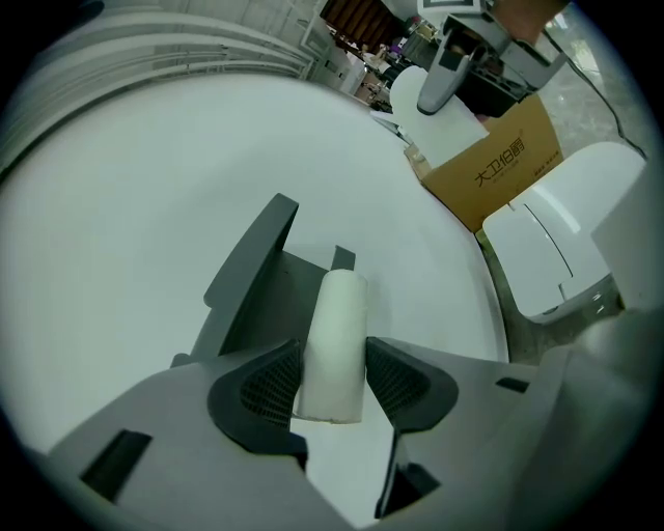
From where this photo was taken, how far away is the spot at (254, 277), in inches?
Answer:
3.4 inches
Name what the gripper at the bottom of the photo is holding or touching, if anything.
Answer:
A white cylindrical roll
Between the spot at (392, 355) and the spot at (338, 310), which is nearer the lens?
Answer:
The spot at (392, 355)
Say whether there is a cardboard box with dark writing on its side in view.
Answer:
Yes, there is a cardboard box with dark writing on its side.
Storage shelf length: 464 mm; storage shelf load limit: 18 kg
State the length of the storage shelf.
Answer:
464 mm
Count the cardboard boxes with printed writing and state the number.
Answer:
There is one cardboard box with printed writing.
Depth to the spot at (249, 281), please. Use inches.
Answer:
3.3 inches
